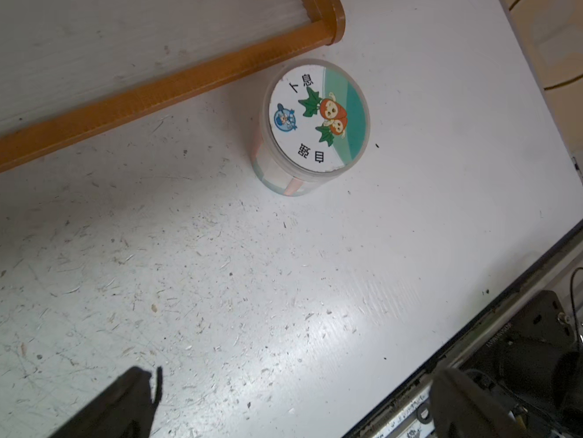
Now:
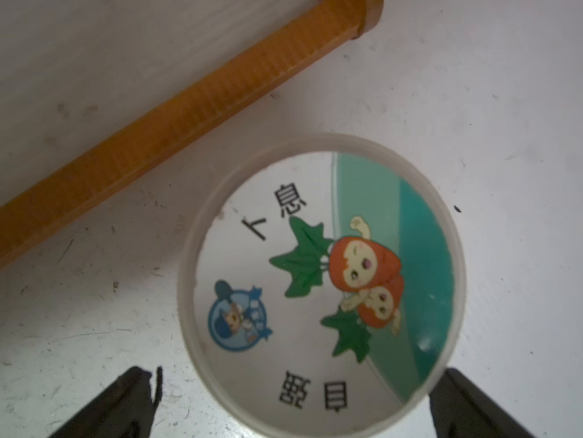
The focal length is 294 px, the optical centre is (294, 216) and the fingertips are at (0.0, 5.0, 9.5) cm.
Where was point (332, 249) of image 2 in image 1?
[321, 102]
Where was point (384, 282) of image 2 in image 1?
[339, 118]
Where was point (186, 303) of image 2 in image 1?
[265, 110]
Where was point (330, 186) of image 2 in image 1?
[322, 78]
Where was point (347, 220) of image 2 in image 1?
[327, 92]
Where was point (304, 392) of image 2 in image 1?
[307, 152]
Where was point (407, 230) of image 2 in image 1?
[349, 103]
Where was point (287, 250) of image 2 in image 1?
[304, 98]
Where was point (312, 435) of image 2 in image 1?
[309, 170]
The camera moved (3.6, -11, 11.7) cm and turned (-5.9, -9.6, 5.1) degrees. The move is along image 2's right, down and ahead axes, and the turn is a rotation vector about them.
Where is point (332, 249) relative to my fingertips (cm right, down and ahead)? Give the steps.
In image 1: (321, 102)
Lens distortion: small, but non-square pixels can throw off triangulation
Estimated depth ≈ 8.1 cm
Right of the camera = (x - centre x) * depth / focal length = (332 - 294) * 8.1 / 294 = 1.0 cm
Down from the camera = (y - centre y) * depth / focal length = (249 - 216) * 8.1 / 294 = 0.9 cm
From the fingertips = (right, down, depth) - fingertips = (1.0, 0.9, 8.1) - (0.0, 5.0, 9.5) = (1.0, -4.1, -1.4) cm
Between the fingers? no
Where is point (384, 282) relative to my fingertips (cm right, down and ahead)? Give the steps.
In image 1: (339, 118)
Lens distortion: small, but non-square pixels can throw off triangulation
Estimated depth ≈ 8.3 cm
Right of the camera ≈ 2.5 cm
Down from the camera ≈ 1.7 cm
From the fingertips = (right, down, depth) - fingertips = (2.5, 1.7, 8.3) - (0.0, 5.0, 9.5) = (2.5, -3.3, -1.2) cm
Between the fingers? no
